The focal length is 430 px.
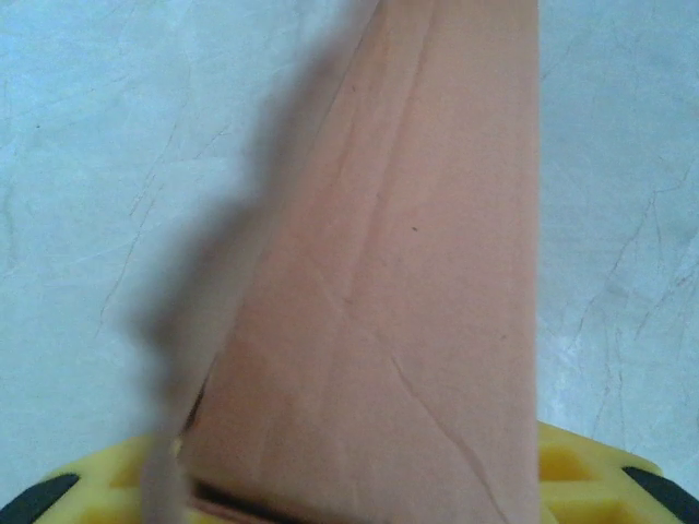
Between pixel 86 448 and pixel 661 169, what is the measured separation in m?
0.298

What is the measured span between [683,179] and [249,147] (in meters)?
0.227

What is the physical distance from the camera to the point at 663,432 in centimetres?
17.6

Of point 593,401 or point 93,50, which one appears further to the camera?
point 93,50

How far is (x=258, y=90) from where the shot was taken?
0.223 meters

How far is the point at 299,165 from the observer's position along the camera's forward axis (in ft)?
0.684

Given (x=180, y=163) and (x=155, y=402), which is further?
(x=180, y=163)

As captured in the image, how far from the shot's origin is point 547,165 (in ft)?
0.724

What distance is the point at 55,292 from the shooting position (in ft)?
0.580

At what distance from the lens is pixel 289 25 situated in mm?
242

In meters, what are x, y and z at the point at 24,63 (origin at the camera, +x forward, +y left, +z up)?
(0.217, 0.163, 0.102)

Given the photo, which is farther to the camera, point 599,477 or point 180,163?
point 180,163

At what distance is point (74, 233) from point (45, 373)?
0.198 feet

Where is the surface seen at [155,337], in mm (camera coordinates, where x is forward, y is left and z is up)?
(173, 76, -30)

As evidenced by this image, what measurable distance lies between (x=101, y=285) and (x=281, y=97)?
0.414ft

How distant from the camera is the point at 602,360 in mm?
185

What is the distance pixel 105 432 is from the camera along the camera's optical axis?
159mm

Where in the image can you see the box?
(404, 307)
